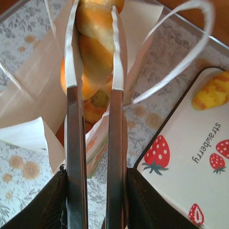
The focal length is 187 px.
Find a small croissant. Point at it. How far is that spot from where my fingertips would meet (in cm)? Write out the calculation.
Where the fingertips would meet: at (95, 178), depth ≈ 9.6 cm
Small croissant: at (216, 89), depth ≈ 40.8 cm
Forward = object depth − fingertip depth = 40.8 − 9.6 = 31.2 cm
Right of the fingertips ≈ 27.4 cm
Down from the fingertips ≈ -9.1 cm
Distance = √(forward² + right² + down²) = √(31.2² + 27.4² + (-9.1)²) = 42.5 cm
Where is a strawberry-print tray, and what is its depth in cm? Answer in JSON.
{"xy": [186, 157], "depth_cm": 40.7}
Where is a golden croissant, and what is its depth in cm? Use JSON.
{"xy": [90, 45], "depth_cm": 14.1}
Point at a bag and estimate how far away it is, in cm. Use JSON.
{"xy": [29, 95], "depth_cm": 23.9}
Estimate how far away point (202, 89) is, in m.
0.426
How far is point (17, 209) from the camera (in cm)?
39.5
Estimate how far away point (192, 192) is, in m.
0.387
